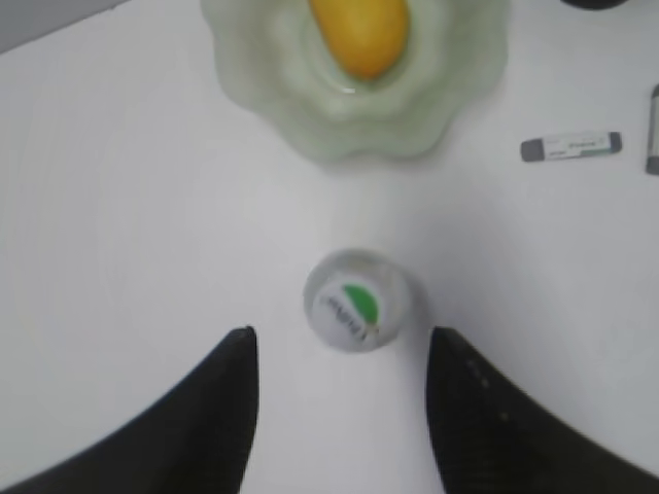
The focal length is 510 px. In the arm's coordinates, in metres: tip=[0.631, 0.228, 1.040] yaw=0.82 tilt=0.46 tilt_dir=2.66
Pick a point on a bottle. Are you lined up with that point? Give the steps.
Bottle: at (357, 293)
Where the gripper would land: (363, 330)
Offset right in the image ≈ -0.002 m
Offset up in the image ≈ 0.015 m
Image right, in the arm's axes = (cos(yaw), sin(yaw)) = (cos(0.82), sin(0.82)) = (0.682, 0.731)
Image up, in the arm's axes = (-sin(yaw), cos(yaw)) = (-0.731, 0.682)
Move = offset right * image right + offset up * image up = -0.002 * (0.682, 0.731) + 0.015 * (-0.731, 0.682) = (-0.012, 0.009) m
Goal = tip + move = (0.631, 0.228) + (-0.012, 0.009) = (0.619, 0.237) m
Length of the move = sqrt((-0.012)^2 + 0.009^2) = 0.015 m
Lined up (within 0.02 m)? 0.015 < 0.02, so yes
